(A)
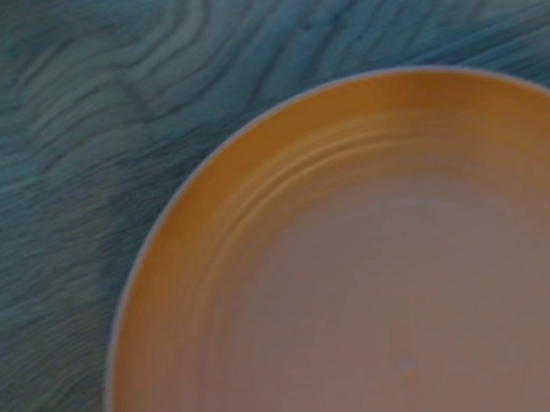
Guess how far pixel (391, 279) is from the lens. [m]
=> 0.233
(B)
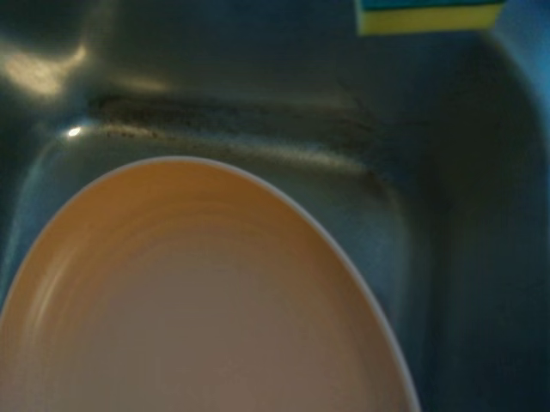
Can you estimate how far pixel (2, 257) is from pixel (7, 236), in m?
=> 0.016
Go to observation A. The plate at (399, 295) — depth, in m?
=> 0.232
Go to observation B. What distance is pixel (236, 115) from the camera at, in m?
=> 0.386
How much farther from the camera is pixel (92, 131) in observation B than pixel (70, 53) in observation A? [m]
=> 0.150
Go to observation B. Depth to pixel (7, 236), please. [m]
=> 0.391
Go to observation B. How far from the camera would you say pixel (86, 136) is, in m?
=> 0.411
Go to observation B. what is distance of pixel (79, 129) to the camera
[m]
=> 0.410
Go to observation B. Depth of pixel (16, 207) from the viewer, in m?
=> 0.396
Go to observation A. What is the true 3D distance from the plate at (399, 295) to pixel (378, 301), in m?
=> 0.008
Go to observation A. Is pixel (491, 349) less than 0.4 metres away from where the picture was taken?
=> yep
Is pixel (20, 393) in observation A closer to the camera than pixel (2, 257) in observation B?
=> yep
